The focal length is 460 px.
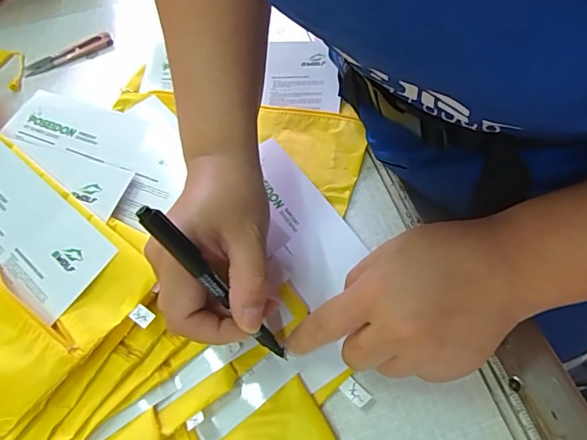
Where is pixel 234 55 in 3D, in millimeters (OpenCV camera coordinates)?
(-37, -105, 295)

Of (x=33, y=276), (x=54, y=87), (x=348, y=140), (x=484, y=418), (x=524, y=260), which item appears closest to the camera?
(x=524, y=260)

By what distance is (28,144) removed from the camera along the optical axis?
0.410 metres

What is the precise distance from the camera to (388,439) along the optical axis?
261 mm

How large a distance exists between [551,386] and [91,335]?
0.927 feet

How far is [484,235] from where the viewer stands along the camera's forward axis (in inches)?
9.47

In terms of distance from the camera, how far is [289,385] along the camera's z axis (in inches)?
10.96

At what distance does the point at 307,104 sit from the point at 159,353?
0.262m

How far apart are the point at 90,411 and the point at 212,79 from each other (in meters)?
0.214

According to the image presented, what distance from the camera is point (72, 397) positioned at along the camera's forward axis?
288 mm

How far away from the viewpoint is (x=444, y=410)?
0.265 m

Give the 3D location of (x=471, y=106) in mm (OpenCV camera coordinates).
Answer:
(85, -54, 215)

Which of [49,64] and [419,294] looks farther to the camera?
[49,64]

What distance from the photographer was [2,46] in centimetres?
58.5

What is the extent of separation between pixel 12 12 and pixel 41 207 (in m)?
0.482

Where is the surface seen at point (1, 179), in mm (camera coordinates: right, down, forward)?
(-232, -32, 382)

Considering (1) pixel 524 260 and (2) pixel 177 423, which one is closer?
(1) pixel 524 260

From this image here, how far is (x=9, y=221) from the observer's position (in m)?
0.359

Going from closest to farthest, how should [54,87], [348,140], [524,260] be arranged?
[524,260] < [348,140] < [54,87]

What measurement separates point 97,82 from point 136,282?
326 mm

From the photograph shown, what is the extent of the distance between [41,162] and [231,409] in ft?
0.837

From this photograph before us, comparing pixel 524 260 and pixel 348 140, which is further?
pixel 348 140

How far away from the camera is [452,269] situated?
0.234 m
